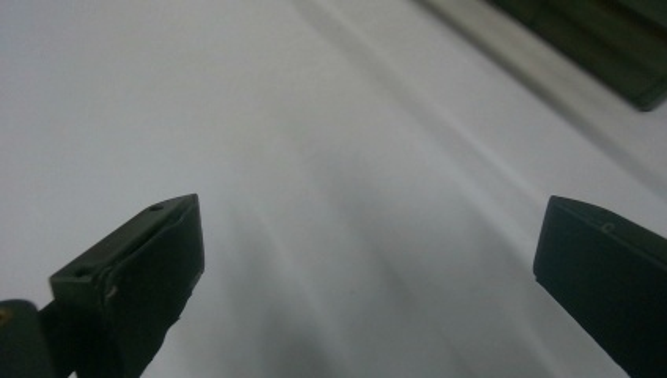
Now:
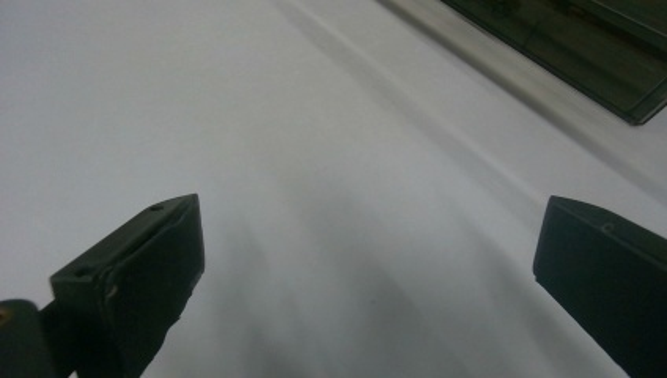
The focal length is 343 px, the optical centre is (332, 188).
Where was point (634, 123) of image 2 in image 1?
[641, 109]
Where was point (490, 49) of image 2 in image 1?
[496, 26]
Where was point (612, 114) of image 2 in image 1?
[620, 99]
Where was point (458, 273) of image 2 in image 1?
[446, 268]
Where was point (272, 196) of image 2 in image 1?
[264, 188]
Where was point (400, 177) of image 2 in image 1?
[393, 168]
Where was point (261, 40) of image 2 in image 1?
[255, 18]
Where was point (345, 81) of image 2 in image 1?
[341, 64]
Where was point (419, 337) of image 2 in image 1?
[403, 331]
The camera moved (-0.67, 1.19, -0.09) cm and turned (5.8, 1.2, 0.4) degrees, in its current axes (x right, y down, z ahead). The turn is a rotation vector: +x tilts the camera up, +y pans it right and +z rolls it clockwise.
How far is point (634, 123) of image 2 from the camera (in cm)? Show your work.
Match in image 1: (641, 109)
Lens distortion: small
With the camera's turn undone = (641, 109) rotated by (-5.8, -1.2, -0.4) degrees = (622, 144)
Disparity in y = 144 − 123 = 21 px
Pixels from centre = 144 − 188 = -44 px
Depth = (focal length × move down − pixels from centre × move ahead) / disparity = (343 × 1.19 − (-44) × (-0.09)) / 21 = (408.17 − 3.96) / 21 = 404.21 / 21 = 19.2 cm
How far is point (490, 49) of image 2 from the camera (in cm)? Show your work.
Match in image 1: (496, 26)
Lens distortion: small
With the camera's turn undone = (496, 26) rotated by (-5.8, -1.2, -0.4) degrees = (480, 67)
Disparity in y = 67 − 49 = 18 px
Pixels from centre = 67 − 188 = -121 px
Depth = (focal length × move down − pixels from centre × move ahead) / disparity = (343 × 1.19 − (-121) × (-0.09)) / 18 = (408.17 − 10.89) / 18 = 397.28 / 18 = 22.1 cm
